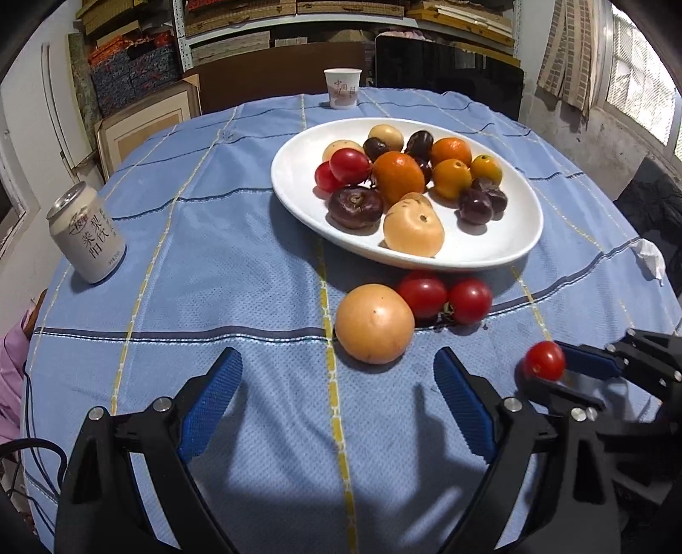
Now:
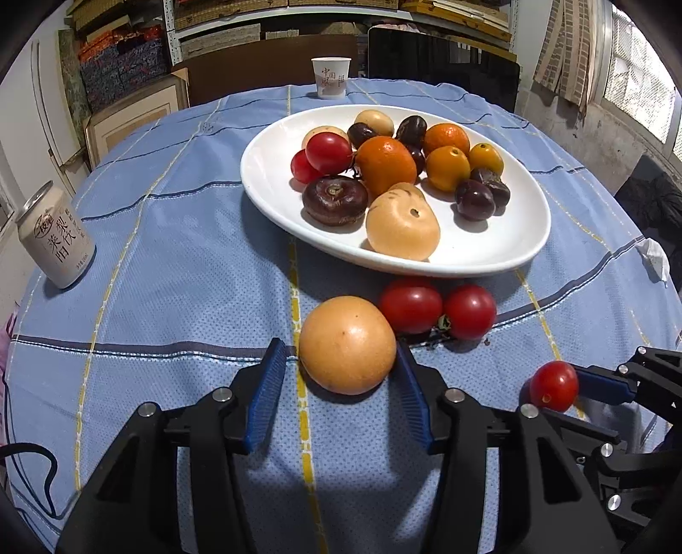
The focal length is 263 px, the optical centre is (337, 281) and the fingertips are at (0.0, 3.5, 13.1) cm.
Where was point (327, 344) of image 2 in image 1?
[361, 322]
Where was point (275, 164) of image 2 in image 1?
[300, 173]
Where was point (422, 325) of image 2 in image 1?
[430, 311]
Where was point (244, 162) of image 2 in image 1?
[273, 170]
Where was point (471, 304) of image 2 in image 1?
[471, 294]
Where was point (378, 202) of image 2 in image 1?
[393, 210]
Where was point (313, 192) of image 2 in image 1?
[337, 200]
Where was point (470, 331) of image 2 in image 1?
[470, 316]
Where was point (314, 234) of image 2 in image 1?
[340, 235]
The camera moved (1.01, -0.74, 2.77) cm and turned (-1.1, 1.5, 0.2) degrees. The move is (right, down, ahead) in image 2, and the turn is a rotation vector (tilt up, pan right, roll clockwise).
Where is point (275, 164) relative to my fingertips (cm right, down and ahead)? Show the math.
In image 1: (300, 173)
Lens distortion: too large to triangulate
Depth by eye ≈ 19.9 cm
Right of the camera ≈ -5.1 cm
Down from the camera ≈ -9.7 cm
Offset = (right, down, depth) − fingertips = (-5.1, -9.7, 19.9) − (0.0, 3.5, 13.1) = (-5.1, -13.2, 6.8) cm
Would the fingertips close on that exact spot? no
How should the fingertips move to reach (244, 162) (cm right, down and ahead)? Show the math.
In image 1: (273, 170)
Lens distortion: too large to triangulate
Depth by eye ≈ 16.8 cm
Right of the camera ≈ -6.7 cm
Down from the camera ≈ -8.6 cm
Offset = (right, down, depth) − fingertips = (-6.7, -8.6, 16.8) − (0.0, 3.5, 13.1) = (-6.7, -12.1, 3.7) cm
Would the fingertips close on that exact spot? no
